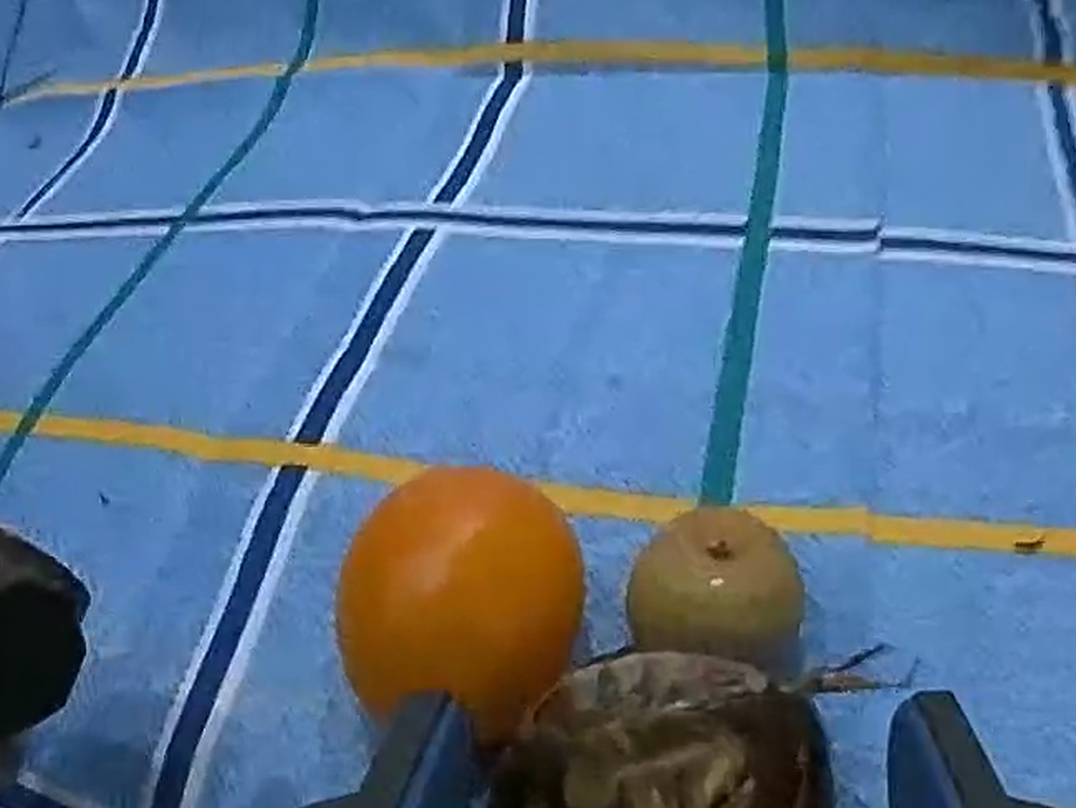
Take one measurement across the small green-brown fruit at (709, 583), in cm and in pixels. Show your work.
Real size ≈ 2.5 cm
Edges: (631, 566), (806, 604)
Size in pixels = √((806 − 631)² + (604 − 566)²) = 179 px
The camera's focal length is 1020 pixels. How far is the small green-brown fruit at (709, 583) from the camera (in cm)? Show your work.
Distance = focal length × real size ÷ size in pixels = 1020 × 2.5 ÷ 179 = 14.2 cm
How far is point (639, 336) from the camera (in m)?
0.20
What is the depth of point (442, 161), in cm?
25.5
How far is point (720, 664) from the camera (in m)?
0.12
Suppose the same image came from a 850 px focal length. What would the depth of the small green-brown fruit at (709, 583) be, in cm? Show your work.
Distance = focal length × real size ÷ size in pixels = 850 × 2.5 ÷ 179 = 11.9 cm
